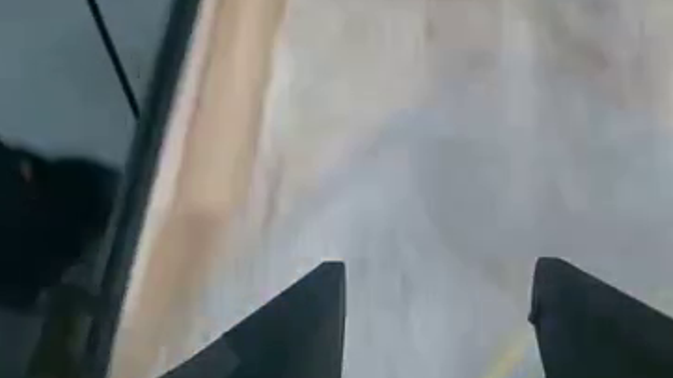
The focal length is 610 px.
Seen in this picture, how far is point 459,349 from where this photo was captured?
0.278 metres

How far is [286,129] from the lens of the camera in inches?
13.46

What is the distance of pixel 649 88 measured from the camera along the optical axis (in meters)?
0.316

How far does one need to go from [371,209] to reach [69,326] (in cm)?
15.5

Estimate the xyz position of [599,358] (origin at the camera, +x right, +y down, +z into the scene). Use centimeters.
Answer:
(3.5, 2.3, 7.8)

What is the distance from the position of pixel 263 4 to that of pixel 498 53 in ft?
0.490

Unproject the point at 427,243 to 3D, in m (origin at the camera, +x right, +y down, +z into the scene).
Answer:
(0.046, 0.027, 0.301)

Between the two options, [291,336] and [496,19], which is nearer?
[291,336]

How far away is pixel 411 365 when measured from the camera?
0.913ft

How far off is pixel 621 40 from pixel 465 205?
5.38 inches

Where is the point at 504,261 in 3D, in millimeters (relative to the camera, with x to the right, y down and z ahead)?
(82, 35, 291)

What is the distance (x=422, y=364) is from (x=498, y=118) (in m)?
0.136

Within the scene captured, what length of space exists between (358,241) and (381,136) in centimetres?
6.1

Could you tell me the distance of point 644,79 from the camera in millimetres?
318

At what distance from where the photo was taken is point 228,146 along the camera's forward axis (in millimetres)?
343

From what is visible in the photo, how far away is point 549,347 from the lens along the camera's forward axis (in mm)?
95

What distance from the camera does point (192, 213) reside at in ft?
1.080

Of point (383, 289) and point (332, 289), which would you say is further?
point (383, 289)

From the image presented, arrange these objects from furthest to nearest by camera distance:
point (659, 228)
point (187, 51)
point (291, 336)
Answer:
1. point (187, 51)
2. point (659, 228)
3. point (291, 336)

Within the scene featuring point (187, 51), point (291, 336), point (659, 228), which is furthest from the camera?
point (187, 51)

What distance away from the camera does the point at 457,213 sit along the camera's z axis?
1.001 feet

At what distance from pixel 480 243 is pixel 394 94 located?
9.9cm

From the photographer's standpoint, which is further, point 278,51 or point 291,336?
point 278,51
